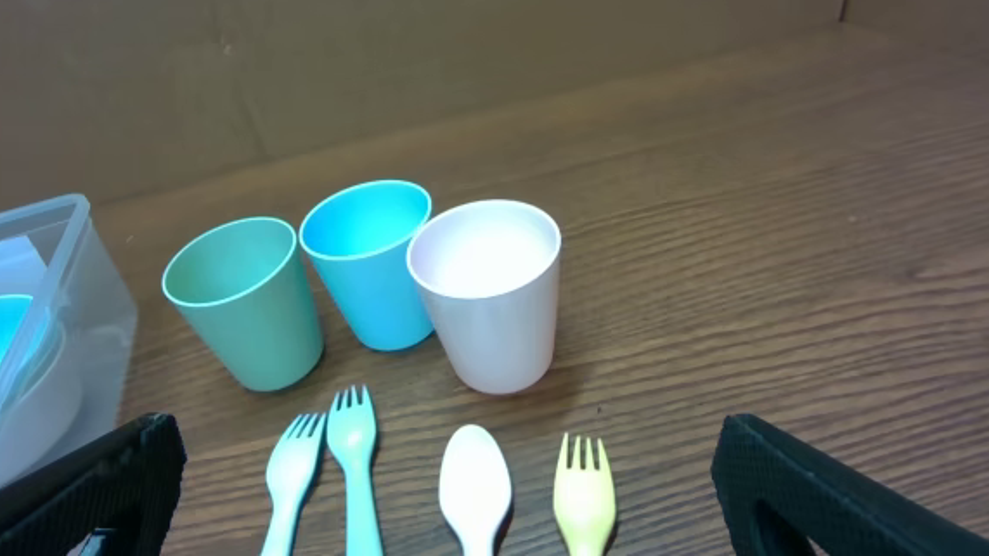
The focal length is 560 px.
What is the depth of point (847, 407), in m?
0.259
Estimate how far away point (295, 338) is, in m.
0.316
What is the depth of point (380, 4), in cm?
54.6
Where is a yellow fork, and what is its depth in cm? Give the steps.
Pixel: (586, 510)
Edge pixels: (555, 495), (614, 495)
Apparent size = 614 - 555 = 59 px
True size ≈ 2.5 cm
Distance from the camera = focal length · true size / apparent size = 560 · 2.5 / 59 = 23.7 cm
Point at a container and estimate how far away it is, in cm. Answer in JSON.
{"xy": [19, 260], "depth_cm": 37.7}
